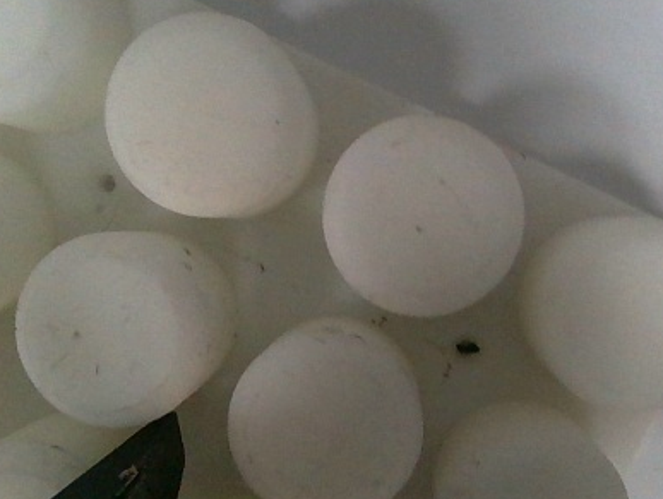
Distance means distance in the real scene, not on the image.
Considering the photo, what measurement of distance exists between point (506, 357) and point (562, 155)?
0.034 metres

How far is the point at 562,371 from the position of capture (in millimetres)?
87

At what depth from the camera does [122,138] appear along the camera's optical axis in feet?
0.296

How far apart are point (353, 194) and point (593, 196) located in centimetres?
4.1

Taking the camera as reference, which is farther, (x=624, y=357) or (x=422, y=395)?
(x=422, y=395)

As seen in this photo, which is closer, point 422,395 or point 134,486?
point 134,486

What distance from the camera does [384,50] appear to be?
10.9 cm

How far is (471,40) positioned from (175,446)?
3.02 inches

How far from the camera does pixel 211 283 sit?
0.096 metres

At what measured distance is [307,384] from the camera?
87mm

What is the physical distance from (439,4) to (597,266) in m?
0.050

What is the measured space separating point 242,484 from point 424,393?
33mm

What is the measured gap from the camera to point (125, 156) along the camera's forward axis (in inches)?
3.56

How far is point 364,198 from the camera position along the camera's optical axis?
0.085 m

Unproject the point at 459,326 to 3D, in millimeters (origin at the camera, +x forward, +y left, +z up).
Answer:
(104, -20, -12)

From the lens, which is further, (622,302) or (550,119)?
(550,119)

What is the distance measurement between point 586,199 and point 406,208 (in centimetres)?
3.5

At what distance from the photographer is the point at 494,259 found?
3.32 inches

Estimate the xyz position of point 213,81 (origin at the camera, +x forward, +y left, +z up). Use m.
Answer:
(0.089, 0.015, 0.021)

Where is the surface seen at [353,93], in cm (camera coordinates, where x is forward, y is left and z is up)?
(10.6, -0.4, 2.4)

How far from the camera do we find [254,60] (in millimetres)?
89
